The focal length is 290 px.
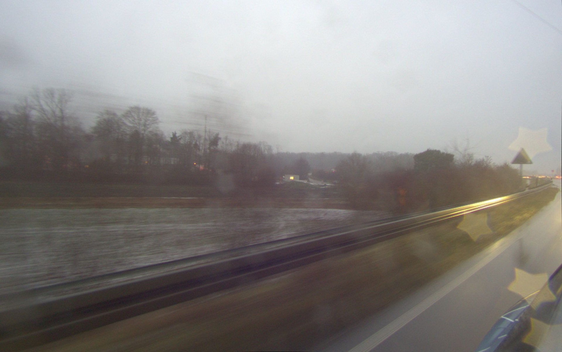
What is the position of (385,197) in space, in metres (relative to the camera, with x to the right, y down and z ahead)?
(3.94, 0.86, 10.55)

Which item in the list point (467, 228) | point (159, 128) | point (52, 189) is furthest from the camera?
point (467, 228)

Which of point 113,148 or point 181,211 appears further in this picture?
point 181,211

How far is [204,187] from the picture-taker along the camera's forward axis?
22.3ft

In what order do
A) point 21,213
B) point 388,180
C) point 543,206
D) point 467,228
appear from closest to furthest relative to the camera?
1. point 21,213
2. point 467,228
3. point 388,180
4. point 543,206

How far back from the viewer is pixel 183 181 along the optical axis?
557 cm

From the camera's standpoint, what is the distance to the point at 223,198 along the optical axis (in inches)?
254

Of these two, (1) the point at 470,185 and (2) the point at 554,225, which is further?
(1) the point at 470,185

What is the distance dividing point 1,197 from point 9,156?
67 centimetres

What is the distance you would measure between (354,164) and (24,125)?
51355mm

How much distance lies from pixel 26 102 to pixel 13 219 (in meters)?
1.65

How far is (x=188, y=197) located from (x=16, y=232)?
2503 millimetres

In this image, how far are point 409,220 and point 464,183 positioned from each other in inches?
312

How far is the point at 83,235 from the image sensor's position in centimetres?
2402

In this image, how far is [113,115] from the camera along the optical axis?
5896mm

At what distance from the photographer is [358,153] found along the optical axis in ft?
181

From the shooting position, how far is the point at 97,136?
4798mm

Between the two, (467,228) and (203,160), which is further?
(467,228)

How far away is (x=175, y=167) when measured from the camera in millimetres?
5714

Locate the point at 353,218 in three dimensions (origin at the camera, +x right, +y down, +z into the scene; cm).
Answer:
(246, 142, 937)

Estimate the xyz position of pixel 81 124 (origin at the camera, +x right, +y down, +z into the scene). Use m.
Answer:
(-3.04, -0.72, 4.51)

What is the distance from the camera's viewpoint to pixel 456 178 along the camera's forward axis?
17160 mm

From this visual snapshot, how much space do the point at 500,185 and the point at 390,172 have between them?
18347 mm
